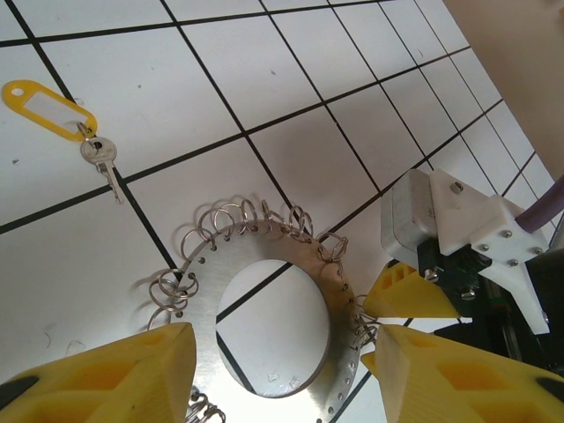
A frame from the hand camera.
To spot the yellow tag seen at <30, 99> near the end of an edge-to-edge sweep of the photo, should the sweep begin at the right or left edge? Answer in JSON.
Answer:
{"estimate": "right"}
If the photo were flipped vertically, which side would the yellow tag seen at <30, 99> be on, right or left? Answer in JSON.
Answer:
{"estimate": "left"}
